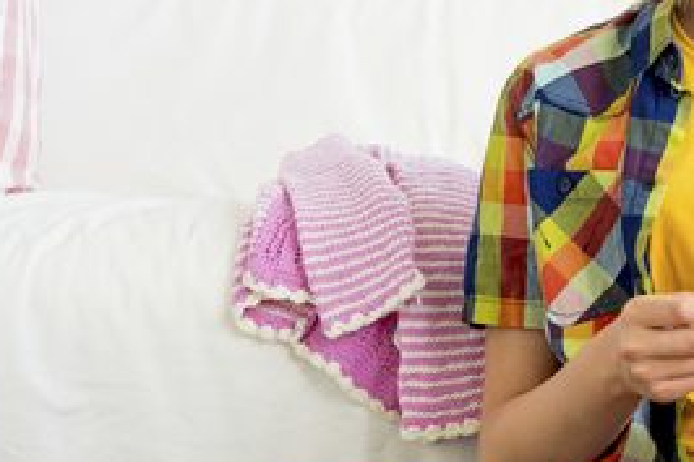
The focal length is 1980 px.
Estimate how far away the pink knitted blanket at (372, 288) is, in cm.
181.9
